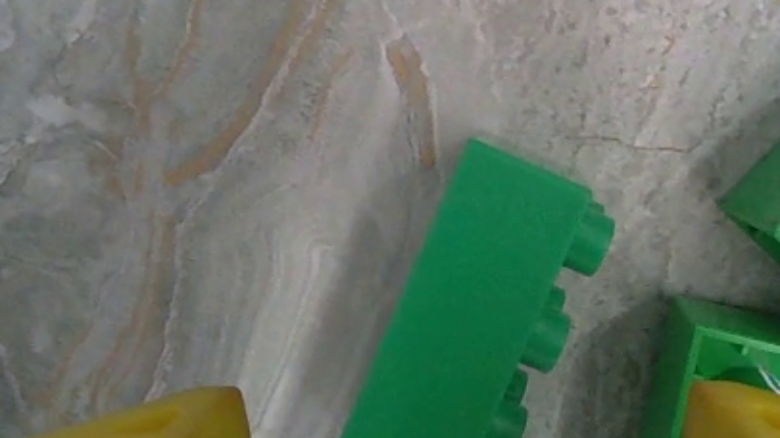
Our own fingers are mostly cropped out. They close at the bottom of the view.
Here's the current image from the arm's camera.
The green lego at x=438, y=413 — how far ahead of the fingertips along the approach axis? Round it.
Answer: 0.02 m
